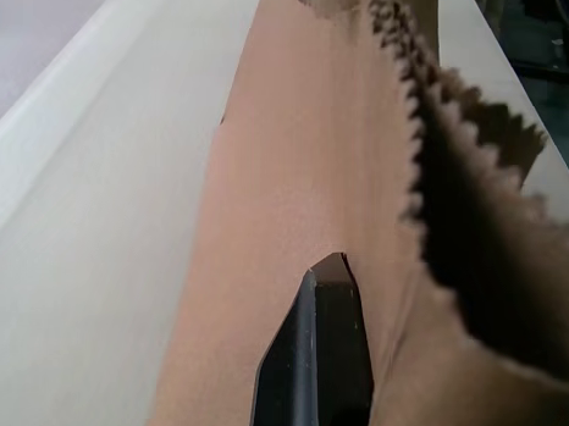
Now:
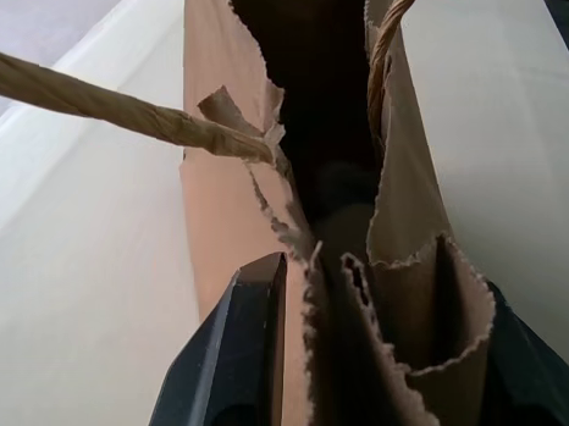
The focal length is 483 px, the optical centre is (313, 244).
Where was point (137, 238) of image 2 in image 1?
[93, 294]
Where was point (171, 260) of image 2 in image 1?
[128, 313]
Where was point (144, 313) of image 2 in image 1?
[104, 371]
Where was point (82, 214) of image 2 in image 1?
[36, 275]
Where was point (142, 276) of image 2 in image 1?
[100, 333]
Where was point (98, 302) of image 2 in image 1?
[57, 365]
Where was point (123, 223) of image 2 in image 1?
[78, 281]
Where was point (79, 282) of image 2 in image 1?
[37, 347]
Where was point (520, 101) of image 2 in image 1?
hidden
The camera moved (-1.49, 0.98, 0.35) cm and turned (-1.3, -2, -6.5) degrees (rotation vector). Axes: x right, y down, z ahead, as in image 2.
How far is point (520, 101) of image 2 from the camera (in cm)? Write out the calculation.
In image 1: hidden, so can't triangulate
Estimated depth ≈ 32.4 cm
